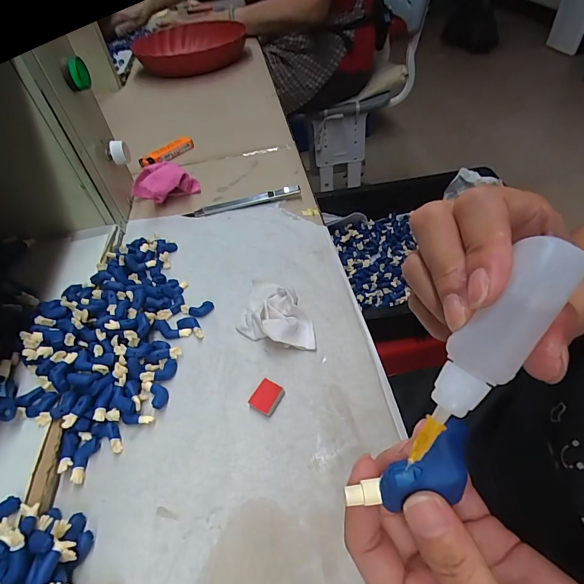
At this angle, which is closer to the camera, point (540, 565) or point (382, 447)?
point (540, 565)

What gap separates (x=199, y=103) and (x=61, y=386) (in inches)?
26.63

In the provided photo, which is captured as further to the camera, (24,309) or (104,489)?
(24,309)

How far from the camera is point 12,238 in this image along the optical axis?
393 millimetres

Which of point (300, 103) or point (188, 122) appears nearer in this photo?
point (188, 122)

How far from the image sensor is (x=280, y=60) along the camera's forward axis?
3.292ft

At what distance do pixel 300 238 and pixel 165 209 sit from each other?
181mm

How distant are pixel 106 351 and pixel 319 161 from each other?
3.688 ft

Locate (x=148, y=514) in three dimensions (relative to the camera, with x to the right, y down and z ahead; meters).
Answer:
(-0.087, 0.135, 0.230)

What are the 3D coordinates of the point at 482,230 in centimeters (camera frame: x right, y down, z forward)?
(6.7, -2.2, 13.3)

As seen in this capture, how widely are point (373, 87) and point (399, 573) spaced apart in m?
1.240

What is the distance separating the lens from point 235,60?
2.555 ft

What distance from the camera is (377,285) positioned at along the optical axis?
0.644 metres

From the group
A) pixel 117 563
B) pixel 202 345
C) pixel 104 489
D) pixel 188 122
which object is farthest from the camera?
pixel 188 122

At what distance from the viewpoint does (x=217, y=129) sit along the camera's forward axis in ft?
2.708

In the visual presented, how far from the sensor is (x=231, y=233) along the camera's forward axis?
15.78 inches

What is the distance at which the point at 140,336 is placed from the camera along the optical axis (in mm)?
304

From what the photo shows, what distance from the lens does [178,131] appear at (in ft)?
2.838

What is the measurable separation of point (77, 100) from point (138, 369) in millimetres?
271

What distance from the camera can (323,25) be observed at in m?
0.879

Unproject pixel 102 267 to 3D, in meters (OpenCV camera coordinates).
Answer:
(-0.180, -0.023, 0.359)

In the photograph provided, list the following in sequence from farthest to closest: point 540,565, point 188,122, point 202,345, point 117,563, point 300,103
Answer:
1. point 300,103
2. point 188,122
3. point 202,345
4. point 117,563
5. point 540,565

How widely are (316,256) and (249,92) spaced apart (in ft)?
1.639
